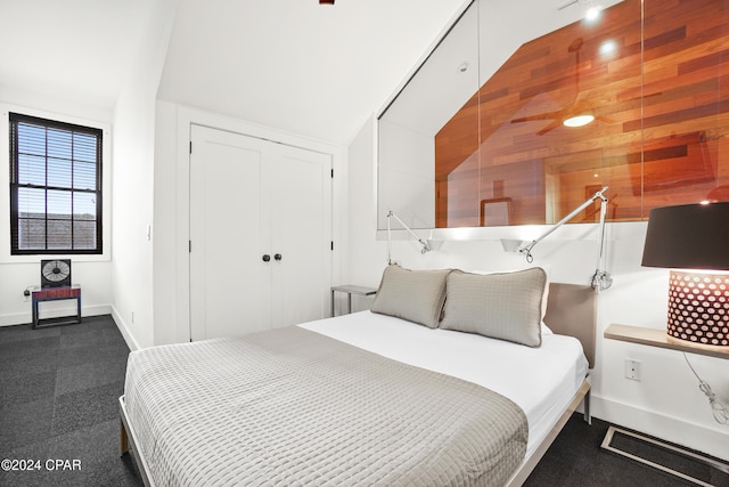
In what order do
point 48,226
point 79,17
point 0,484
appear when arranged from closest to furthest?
point 0,484 → point 79,17 → point 48,226

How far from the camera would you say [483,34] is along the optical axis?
9.00 ft

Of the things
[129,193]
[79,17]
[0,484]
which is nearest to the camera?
[0,484]

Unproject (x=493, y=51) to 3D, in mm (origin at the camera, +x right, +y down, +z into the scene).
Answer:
(1039, -1539, 2674)

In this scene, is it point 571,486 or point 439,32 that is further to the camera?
point 439,32

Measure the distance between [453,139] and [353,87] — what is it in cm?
108

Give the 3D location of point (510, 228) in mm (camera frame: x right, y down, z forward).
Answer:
(1097, -111, 2492)

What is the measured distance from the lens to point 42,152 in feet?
14.0

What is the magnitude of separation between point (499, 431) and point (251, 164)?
2.79 m

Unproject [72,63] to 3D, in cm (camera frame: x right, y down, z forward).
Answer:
(-307, -189, 350)

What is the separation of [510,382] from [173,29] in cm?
284

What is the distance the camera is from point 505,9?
2609mm

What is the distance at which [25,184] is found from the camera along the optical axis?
416cm

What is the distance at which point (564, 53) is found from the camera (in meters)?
2.30

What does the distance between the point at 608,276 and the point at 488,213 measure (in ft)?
3.01

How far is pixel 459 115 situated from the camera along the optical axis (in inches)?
113

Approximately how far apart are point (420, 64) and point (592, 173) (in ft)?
6.07

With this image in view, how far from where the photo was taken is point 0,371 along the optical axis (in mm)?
2711

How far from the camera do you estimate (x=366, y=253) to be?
11.8ft

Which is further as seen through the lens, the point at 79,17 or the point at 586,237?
the point at 79,17

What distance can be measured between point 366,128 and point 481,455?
3232 mm

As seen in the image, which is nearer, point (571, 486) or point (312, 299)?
point (571, 486)

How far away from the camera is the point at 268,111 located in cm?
301
